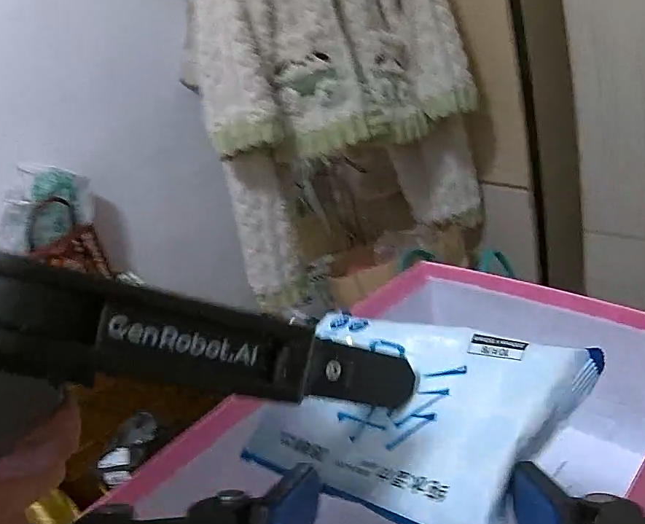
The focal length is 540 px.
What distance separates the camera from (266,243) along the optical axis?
1.09 m

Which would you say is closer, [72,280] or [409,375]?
[72,280]

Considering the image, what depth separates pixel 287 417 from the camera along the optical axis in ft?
0.69

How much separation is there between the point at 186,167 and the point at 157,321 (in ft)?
5.04

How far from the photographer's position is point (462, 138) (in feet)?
4.05

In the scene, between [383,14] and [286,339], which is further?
[383,14]

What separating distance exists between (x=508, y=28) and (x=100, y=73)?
3.429 feet

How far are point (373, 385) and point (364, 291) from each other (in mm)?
1026

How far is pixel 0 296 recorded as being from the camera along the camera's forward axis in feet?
0.33

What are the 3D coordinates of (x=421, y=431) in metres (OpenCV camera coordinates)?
(0.032, 0.056, 0.170)

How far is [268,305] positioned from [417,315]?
77.6 centimetres

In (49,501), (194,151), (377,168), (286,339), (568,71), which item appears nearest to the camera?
(286,339)

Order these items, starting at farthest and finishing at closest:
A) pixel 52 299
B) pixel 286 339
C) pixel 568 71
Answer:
pixel 568 71
pixel 286 339
pixel 52 299

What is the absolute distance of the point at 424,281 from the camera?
0.39m

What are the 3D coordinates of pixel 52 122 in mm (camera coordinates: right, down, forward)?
(-740, -398, 1317)

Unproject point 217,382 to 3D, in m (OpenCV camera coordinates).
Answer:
(-0.023, 0.025, 0.115)

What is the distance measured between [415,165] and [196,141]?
2.241 ft

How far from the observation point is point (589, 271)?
1.03 m

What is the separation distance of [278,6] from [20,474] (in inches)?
37.64

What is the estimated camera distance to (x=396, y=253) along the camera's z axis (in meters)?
1.26

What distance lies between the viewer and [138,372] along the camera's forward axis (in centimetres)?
10.7

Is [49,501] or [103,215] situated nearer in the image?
[49,501]

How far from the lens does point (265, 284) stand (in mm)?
1124
